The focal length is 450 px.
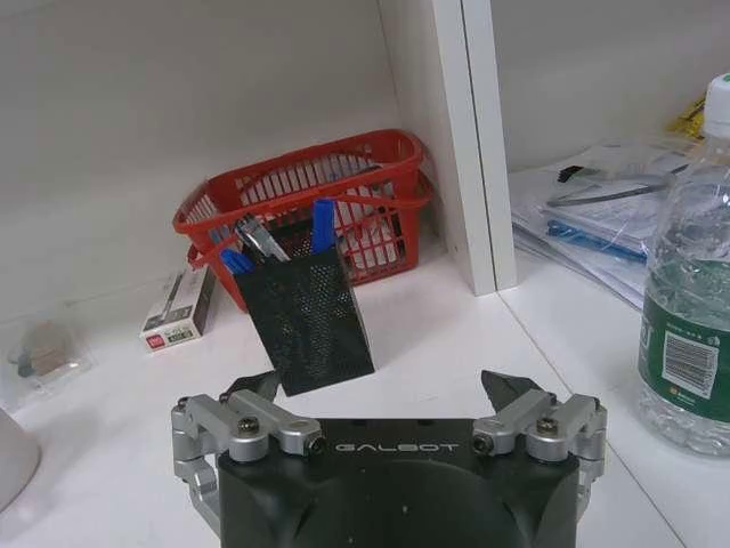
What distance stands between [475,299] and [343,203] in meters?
0.138

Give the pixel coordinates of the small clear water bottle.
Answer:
[690,298]

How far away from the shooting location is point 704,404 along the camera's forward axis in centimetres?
20.1

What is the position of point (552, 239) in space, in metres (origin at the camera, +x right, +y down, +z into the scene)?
(0.169, -0.034, 0.395)

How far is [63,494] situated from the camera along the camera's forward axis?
29.7 centimetres

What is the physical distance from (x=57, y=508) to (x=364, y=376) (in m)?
0.219

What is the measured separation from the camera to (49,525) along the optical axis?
0.278 m

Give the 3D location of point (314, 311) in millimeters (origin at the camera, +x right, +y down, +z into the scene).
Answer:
(-32, 22, 298)

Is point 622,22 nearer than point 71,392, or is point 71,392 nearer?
point 71,392

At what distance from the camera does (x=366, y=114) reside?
0.511 m

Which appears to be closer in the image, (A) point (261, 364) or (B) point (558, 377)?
(B) point (558, 377)

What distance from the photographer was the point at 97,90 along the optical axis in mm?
470

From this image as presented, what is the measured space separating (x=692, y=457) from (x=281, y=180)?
45.1 centimetres

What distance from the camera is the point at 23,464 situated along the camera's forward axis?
0.314 meters

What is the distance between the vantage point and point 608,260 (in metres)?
0.347

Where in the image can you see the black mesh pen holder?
[302, 314]

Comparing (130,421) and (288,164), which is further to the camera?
(288,164)

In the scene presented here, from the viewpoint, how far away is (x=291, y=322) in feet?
0.981

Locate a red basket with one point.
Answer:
(309,200)

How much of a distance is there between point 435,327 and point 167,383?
231 mm
